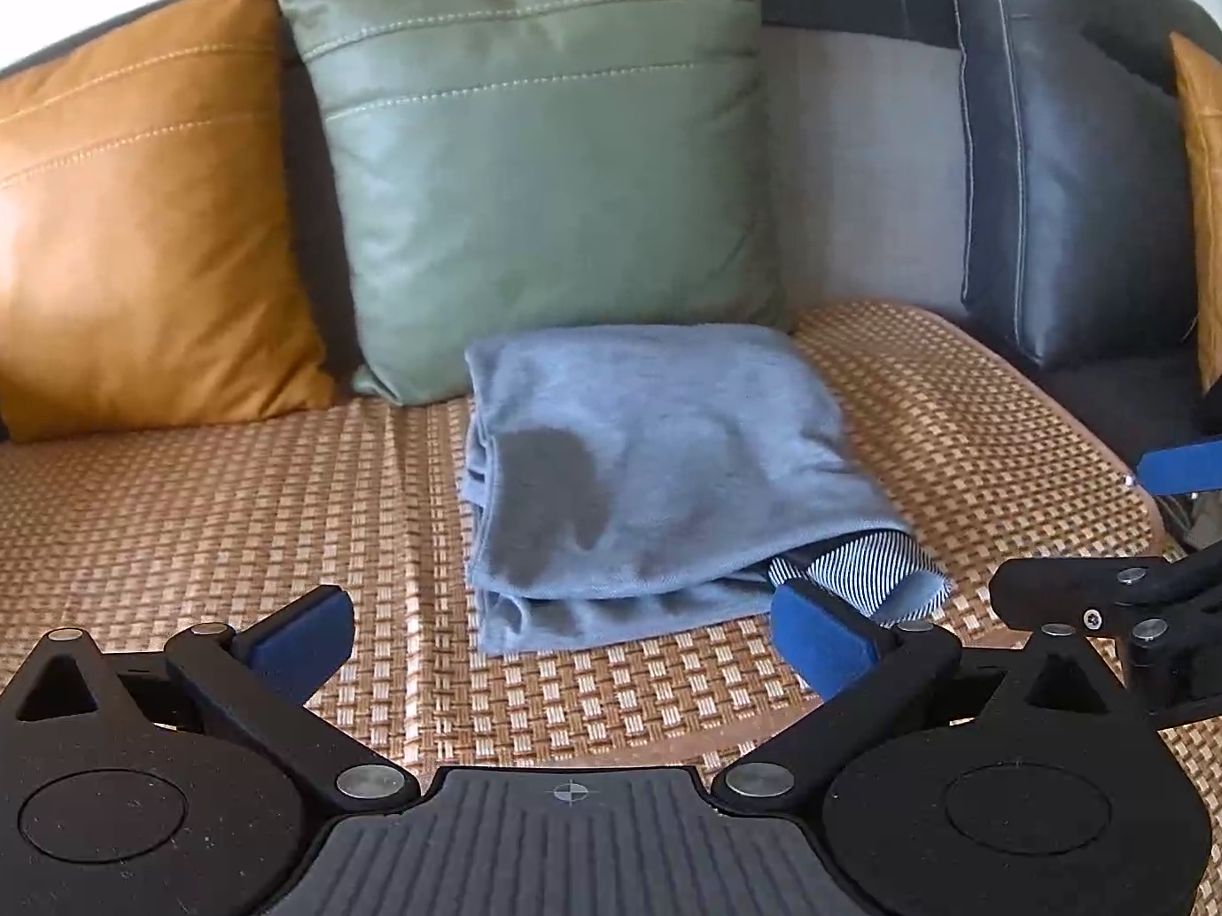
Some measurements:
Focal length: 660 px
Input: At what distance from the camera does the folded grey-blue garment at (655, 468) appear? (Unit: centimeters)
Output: about 41.2 cm
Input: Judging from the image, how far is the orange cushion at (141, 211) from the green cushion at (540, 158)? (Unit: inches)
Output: about 13.5 in
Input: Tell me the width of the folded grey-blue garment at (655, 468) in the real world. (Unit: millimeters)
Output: about 253 mm
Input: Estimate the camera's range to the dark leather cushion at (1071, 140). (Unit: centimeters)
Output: about 48.3 cm
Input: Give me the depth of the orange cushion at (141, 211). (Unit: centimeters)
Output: about 45.4 cm
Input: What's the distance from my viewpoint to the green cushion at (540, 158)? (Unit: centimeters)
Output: about 49.5 cm
